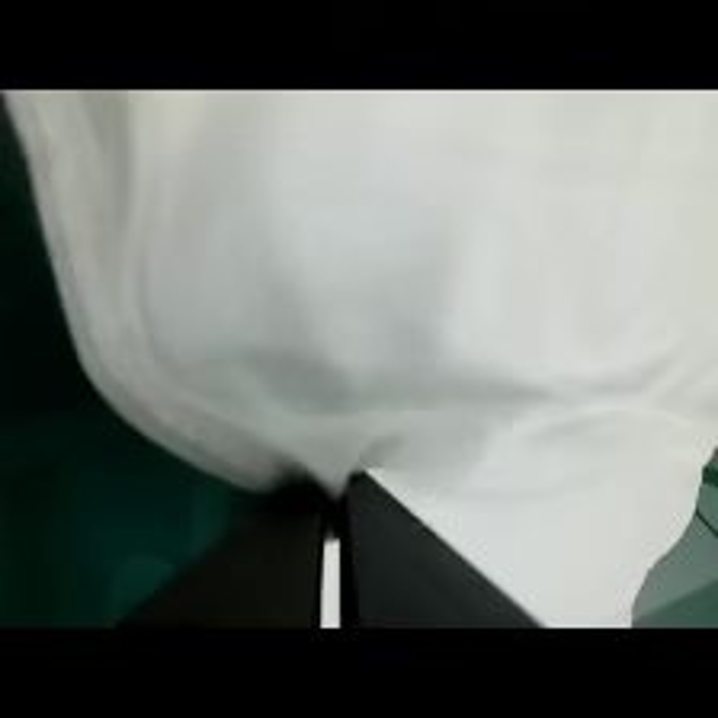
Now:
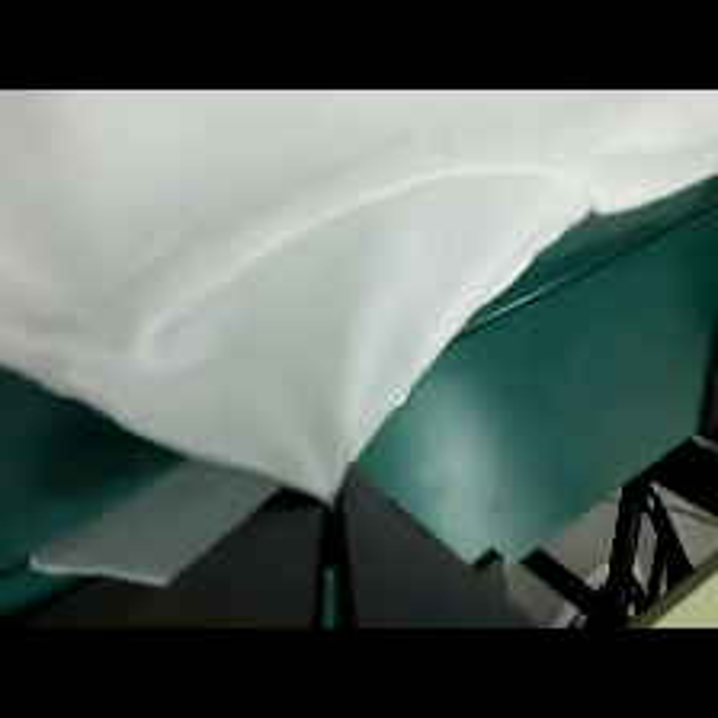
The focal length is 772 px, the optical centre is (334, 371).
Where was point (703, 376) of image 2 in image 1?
out of view
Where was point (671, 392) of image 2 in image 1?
out of view
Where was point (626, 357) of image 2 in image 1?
out of view
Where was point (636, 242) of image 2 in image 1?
out of view
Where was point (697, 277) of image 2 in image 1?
out of view
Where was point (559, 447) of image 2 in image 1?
out of view
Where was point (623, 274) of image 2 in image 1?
out of view
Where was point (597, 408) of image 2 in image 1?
out of view
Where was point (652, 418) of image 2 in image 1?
out of view
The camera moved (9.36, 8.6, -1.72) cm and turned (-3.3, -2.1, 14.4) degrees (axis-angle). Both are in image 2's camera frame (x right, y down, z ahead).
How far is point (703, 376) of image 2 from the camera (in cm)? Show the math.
Match in image 1: out of view, so can't triangulate
Depth by eye ≈ 54.9 cm
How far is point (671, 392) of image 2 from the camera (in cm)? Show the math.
Match in image 1: out of view, so can't triangulate
Depth by eye ≈ 53.1 cm
